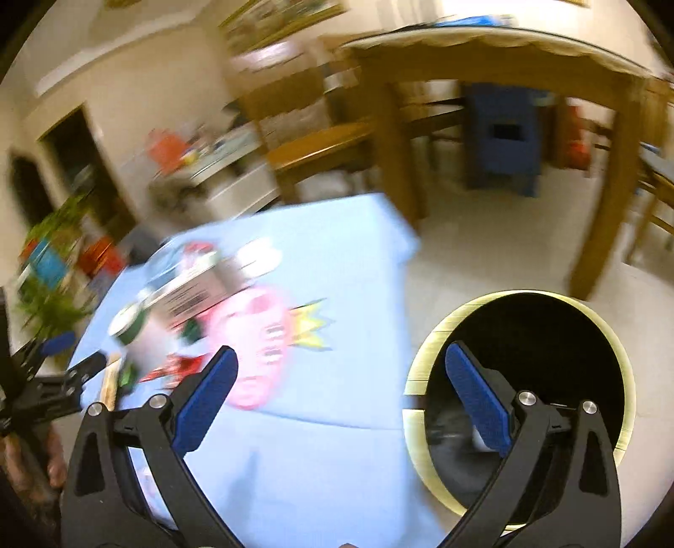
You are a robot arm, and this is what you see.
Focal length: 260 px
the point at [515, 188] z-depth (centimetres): 113.9
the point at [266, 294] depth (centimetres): 29.2
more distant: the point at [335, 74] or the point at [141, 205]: point at [141, 205]
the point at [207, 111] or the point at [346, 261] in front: point at [346, 261]
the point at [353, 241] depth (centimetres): 32.5
